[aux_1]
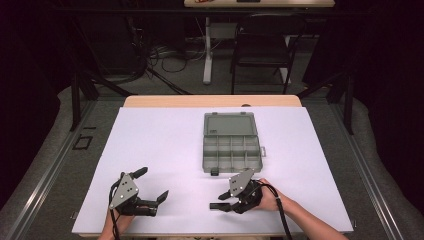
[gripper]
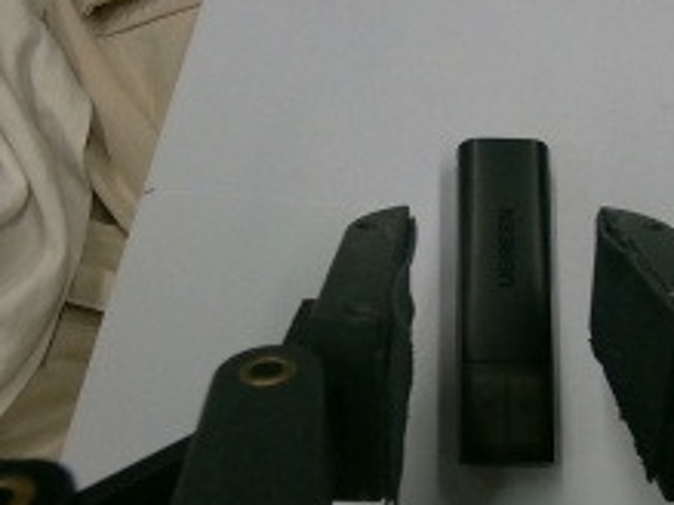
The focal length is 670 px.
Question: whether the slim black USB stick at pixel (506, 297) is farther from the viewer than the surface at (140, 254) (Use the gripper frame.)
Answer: No.

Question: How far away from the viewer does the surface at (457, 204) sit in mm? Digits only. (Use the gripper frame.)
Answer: 129

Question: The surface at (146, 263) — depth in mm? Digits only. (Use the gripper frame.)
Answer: 142

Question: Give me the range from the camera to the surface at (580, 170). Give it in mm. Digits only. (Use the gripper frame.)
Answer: 135

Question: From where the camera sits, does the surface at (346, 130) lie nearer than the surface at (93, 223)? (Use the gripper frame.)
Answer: Yes.

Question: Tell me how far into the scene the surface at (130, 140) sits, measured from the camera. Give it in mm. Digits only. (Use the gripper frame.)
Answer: 252

